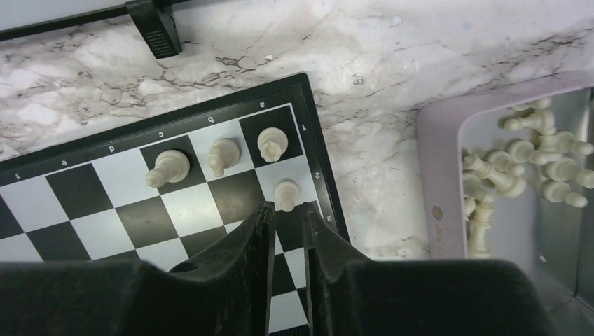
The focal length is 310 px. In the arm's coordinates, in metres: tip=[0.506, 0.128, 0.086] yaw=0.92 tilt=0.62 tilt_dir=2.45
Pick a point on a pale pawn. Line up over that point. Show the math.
Pale pawn: at (510, 185)
Going straight down, the gripper lands at: (288, 184)
Error right in the image ≈ 0.146 m
Error up in the image ≈ -0.005 m
Image right, in the arm's axes = (cos(yaw), sin(yaw)) = (cos(0.92), sin(0.92)) = (0.606, 0.796)
Image up, in the arm's axes = (-sin(yaw), cos(yaw)) = (-0.796, 0.606)
Move = error right × image right + error up × image up = 0.146 × (0.606, 0.796) + (-0.005) × (-0.796, 0.606) = (0.092, 0.113) m
Goal = tip + move = (0.506, 0.128) + (0.092, 0.113) = (0.598, 0.241) m
Distance to move = √(0.092² + 0.113²) = 0.146 m
Lined up already (within 0.02 m)? 0.146 ≥ 0.02, so no
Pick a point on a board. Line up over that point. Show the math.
Board: at (83, 213)
Going straight down, the gripper lands at: (288, 184)
Error right in the image ≈ -0.132 m
Error up in the image ≈ -0.019 m
Image right, in the arm's axes = (cos(yaw), sin(yaw)) = (cos(0.92), sin(0.92)) = (0.606, 0.796)
Image up, in the arm's axes = (-sin(yaw), cos(yaw)) = (-0.796, 0.606)
Move = error right × image right + error up × image up = -0.132 × (0.606, 0.796) + (-0.019) × (-0.796, 0.606) = (-0.065, -0.117) m
Goal = tip + move = (0.506, 0.128) + (-0.065, -0.117) = (0.441, 0.011) m
Distance to move = √((-0.065)² + (-0.117)²) = 0.134 m
Lined up already (within 0.02 m)? 0.134 ≥ 0.02, so no
